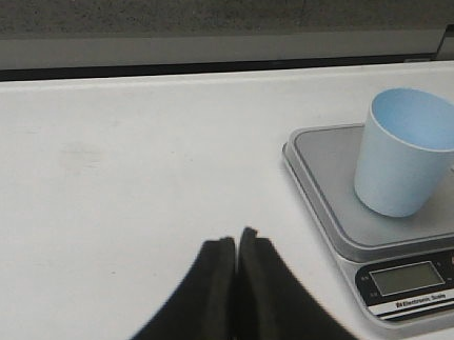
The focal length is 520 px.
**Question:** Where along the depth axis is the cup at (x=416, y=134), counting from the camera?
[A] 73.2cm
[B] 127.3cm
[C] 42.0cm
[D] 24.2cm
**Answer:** C

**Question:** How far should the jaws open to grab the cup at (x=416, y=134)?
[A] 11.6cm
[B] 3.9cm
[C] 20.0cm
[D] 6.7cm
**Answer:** D

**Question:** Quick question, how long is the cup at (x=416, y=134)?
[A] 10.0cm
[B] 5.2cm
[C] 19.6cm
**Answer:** A

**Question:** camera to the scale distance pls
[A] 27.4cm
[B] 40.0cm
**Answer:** B

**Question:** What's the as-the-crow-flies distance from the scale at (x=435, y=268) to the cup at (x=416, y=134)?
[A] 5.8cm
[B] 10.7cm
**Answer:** B

